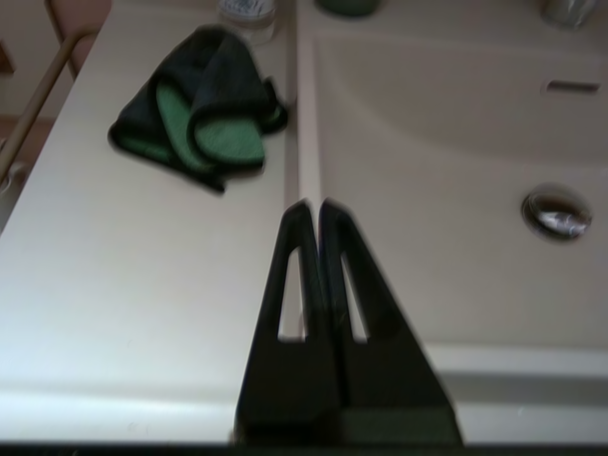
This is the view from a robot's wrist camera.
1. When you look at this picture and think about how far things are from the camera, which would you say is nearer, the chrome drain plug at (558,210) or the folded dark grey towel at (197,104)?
the folded dark grey towel
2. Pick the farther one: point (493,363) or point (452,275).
point (452,275)
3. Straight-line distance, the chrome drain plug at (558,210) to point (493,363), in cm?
30.0 cm
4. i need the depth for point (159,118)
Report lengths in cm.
35.1 cm
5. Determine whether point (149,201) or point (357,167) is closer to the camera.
point (149,201)
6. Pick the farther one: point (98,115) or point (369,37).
point (369,37)
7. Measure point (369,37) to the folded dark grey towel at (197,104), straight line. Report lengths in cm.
20.5 cm
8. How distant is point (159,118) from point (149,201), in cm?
7.6 cm
